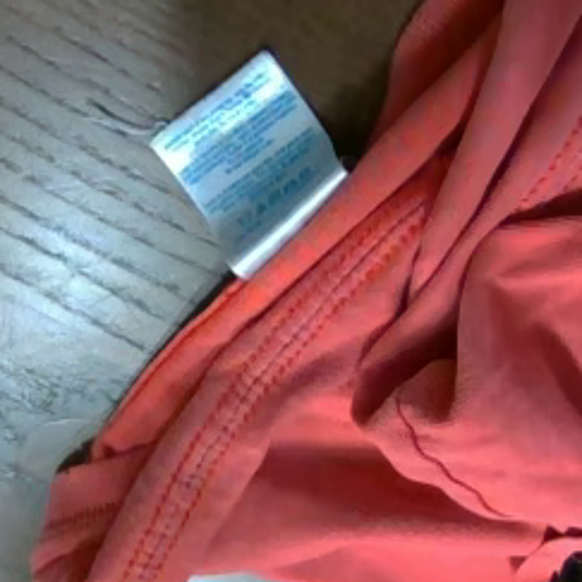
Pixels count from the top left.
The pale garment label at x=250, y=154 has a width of 32 mm.
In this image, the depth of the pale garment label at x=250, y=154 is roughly 169 mm.
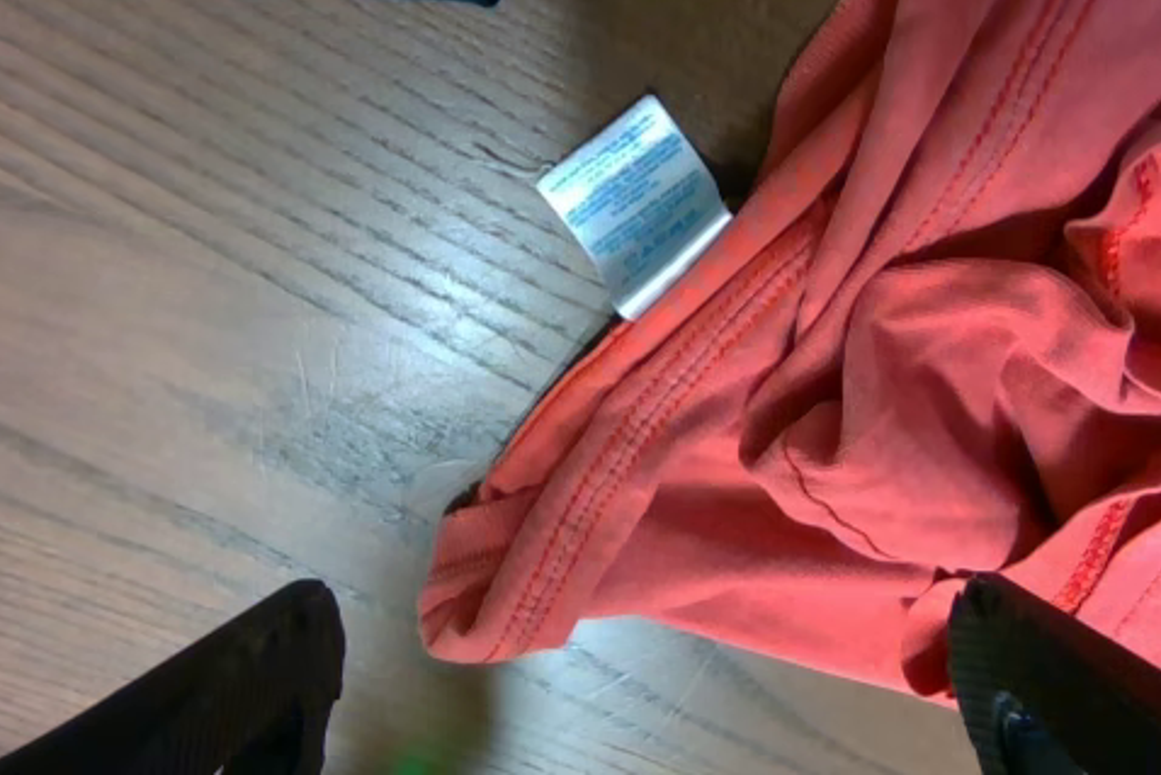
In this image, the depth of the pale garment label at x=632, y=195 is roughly 172 mm.
